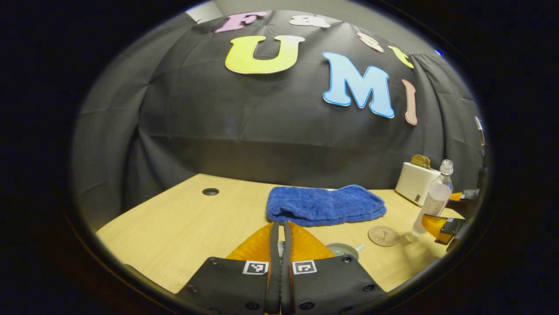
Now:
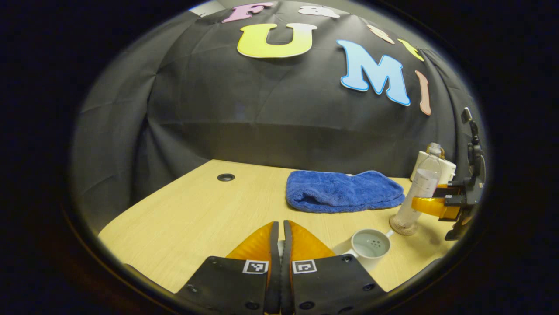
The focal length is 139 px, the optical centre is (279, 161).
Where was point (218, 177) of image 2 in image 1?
[203, 191]
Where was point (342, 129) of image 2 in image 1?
[323, 144]
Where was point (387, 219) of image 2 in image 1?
[366, 231]
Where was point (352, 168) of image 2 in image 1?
[333, 183]
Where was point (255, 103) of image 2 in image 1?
[239, 120]
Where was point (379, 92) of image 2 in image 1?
[362, 105]
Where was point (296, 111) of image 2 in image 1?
[278, 128]
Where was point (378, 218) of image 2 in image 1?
[357, 231]
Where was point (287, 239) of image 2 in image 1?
on the gripper
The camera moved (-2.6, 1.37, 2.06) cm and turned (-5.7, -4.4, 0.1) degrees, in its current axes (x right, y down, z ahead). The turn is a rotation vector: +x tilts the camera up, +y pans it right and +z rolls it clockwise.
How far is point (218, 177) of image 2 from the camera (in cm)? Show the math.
In image 1: (203, 191)
Lens distortion: too large to triangulate
Depth ≈ 42.1 cm
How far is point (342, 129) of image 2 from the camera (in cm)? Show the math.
In image 1: (323, 144)
Lens distortion: too large to triangulate
Depth ≈ 48.1 cm
